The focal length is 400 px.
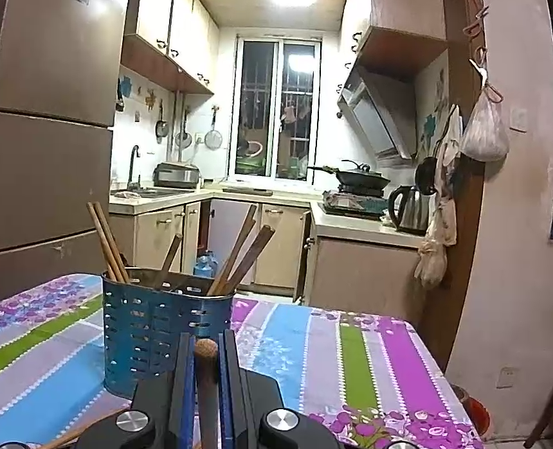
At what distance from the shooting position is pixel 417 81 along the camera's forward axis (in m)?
2.10

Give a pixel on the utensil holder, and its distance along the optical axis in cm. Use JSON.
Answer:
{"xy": [164, 338], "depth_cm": 38.7}

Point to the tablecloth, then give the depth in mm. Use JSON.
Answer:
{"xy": [360, 367], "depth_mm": 551}

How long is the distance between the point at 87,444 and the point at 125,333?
35.9 centimetres

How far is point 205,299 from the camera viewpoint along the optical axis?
0.38 meters

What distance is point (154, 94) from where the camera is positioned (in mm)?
2997

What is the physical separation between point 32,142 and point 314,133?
2.93 meters

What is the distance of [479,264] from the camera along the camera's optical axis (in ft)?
4.31

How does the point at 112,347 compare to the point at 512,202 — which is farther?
the point at 512,202

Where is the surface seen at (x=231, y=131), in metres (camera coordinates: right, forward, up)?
(-0.393, 3.558, 0.855)

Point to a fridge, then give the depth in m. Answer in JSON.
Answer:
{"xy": [32, 91], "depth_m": 0.828}

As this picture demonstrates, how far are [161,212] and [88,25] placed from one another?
114.2 cm

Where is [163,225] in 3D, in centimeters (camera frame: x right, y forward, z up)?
(-59.5, 203.1, -0.2)

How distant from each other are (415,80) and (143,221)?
171.2 centimetres

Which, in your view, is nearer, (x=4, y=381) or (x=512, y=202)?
(x=4, y=381)

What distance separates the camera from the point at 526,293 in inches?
51.84

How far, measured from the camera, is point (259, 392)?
3.69 inches

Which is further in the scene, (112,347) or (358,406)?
(358,406)

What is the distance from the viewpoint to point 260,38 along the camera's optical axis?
11.243ft

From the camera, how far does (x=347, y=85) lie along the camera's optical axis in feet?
8.38
